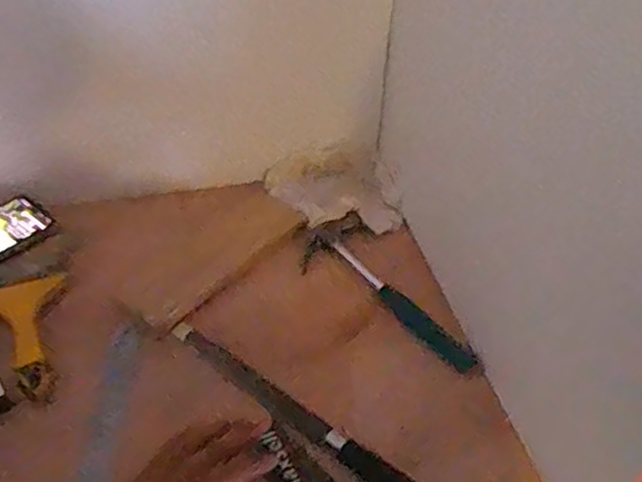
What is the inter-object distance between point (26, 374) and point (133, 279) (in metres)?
0.149

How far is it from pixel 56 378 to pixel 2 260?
0.176 meters

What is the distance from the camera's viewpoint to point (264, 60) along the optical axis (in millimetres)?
825

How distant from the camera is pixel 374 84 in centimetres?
83.9

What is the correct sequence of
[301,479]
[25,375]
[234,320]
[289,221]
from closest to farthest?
[301,479] → [25,375] → [234,320] → [289,221]

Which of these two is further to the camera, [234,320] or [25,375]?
[234,320]

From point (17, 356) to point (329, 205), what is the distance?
385 mm

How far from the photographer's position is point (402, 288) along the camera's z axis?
2.363 feet

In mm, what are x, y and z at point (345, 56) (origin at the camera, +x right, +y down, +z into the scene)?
(31, -233, 828)

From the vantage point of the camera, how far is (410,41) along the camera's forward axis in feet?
2.626

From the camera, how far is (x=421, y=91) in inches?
32.24

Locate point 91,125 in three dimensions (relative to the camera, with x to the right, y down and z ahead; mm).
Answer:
(-280, -141, 813)

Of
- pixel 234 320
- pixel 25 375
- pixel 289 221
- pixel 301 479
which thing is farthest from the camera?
pixel 289 221

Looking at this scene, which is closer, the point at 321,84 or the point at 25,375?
the point at 25,375

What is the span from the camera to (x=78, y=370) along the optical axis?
2.084 feet

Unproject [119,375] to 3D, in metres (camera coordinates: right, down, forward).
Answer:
(-0.195, 0.131, 0.634)

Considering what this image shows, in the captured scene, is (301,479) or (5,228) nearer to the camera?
(301,479)

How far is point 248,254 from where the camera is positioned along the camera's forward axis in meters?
0.756

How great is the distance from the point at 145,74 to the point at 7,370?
377 millimetres

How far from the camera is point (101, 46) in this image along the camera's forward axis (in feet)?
2.463

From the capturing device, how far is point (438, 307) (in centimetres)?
70.6

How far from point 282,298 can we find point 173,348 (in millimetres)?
127

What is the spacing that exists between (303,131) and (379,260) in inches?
8.86
